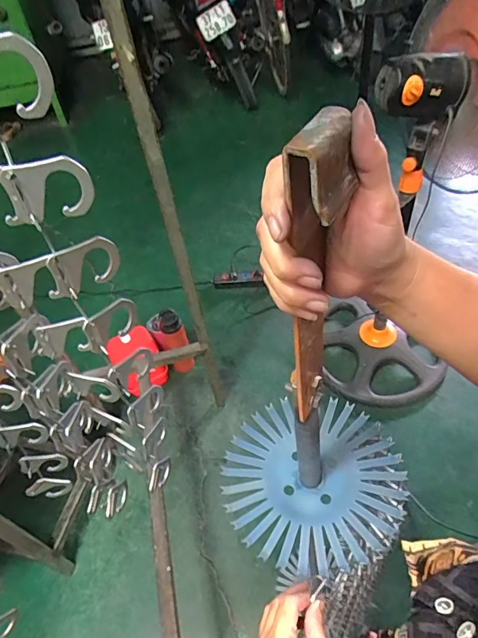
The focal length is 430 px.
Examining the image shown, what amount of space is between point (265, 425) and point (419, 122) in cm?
83.7

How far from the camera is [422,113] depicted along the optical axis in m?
0.98

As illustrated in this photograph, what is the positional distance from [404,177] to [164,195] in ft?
2.03

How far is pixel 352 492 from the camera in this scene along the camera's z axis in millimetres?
491

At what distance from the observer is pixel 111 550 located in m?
1.23

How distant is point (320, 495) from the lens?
1.650 feet

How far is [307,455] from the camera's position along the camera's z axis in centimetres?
45.6

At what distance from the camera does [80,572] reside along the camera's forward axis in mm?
1217

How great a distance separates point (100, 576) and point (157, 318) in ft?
2.63

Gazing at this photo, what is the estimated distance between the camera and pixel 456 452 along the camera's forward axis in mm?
1356

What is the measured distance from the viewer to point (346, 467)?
20.11 inches

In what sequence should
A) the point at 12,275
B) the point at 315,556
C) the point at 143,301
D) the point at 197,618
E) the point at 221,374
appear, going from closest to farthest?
the point at 12,275 → the point at 315,556 → the point at 197,618 → the point at 221,374 → the point at 143,301

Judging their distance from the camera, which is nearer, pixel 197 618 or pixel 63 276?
pixel 63 276

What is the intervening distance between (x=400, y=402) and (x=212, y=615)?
86.2 centimetres

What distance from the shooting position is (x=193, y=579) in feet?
3.78

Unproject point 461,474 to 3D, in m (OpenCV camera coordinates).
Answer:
(0.681, 0.478, 1.317)

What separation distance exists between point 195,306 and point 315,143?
3.057 ft

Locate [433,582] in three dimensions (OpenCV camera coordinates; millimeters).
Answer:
(159, 216, 352)

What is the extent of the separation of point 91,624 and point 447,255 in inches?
76.88

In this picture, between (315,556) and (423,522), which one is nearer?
(315,556)

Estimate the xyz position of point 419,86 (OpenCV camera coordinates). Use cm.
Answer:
(38.1, -48.9, 90.5)

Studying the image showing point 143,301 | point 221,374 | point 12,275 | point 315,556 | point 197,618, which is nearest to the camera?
point 12,275

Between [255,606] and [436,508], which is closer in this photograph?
[255,606]
